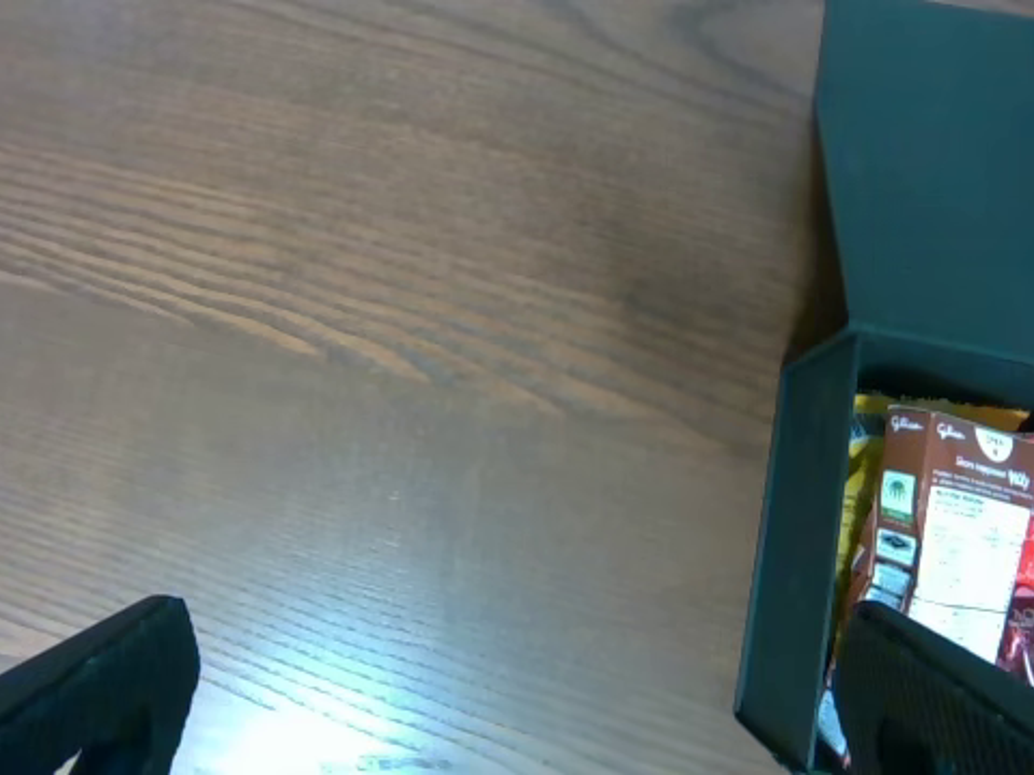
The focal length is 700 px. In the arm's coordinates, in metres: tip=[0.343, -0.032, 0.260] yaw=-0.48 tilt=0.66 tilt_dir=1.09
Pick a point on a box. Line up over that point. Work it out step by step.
Box: at (1013, 205)
Spot straight below the gripper: (504, 562)
Gap right in the picture ≈ 0.260 m
Gap up in the picture ≈ 0.181 m
Picture right, in the arm's axes = (cos(yaw), sin(yaw)) = (cos(-0.48), sin(-0.48)) = (0.887, -0.462)
Picture up, in the arm's axes = (-sin(yaw), cos(yaw)) = (0.462, 0.887)
Move = gap right · picture right + gap up · picture up = 0.260 · (0.887, -0.462) + 0.181 · (0.462, 0.887) = (0.314, 0.040) m
Goal = tip + move = (0.343, -0.032) + (0.314, 0.040) = (0.657, 0.008) m
Length of the move = √(0.314² + 0.040²) = 0.317 m
Lined up before the move (within 0.02 m)? 0.317 ≥ 0.02, so no
